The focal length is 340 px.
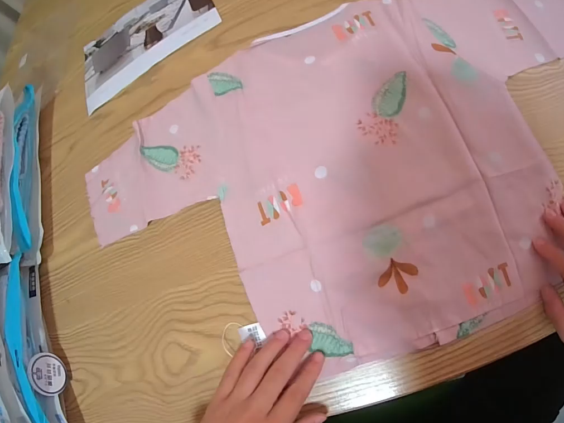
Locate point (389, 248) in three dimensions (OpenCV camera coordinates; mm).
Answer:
(95, 32, 292)

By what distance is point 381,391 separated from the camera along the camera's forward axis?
0.903 feet

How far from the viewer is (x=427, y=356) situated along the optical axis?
26.8cm

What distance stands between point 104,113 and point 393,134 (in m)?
0.39

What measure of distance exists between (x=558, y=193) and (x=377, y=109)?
7.90 inches

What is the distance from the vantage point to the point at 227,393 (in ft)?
0.86

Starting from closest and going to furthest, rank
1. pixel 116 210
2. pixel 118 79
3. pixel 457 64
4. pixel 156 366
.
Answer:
pixel 457 64, pixel 156 366, pixel 116 210, pixel 118 79

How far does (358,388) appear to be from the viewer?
28.1cm

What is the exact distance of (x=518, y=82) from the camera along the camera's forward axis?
0.912 feet

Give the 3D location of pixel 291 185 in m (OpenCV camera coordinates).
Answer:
(0.009, -0.025, 0.329)

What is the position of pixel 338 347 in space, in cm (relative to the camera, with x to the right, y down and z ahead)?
(5.0, 12.3, 29.0)

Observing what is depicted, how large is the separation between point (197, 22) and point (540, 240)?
0.48 metres

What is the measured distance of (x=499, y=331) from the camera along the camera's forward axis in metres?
0.25

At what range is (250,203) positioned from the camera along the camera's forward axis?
0.34 meters

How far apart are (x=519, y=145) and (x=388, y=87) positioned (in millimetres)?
145

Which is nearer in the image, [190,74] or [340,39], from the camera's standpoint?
[340,39]

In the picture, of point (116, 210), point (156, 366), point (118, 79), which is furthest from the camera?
point (118, 79)

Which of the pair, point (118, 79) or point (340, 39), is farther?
point (118, 79)

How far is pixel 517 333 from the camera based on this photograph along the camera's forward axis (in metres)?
0.25

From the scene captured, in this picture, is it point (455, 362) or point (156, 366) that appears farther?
point (156, 366)

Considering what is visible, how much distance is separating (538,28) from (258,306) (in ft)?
1.49

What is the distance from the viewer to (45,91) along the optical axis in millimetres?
505

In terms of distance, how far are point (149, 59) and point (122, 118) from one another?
0.299 ft
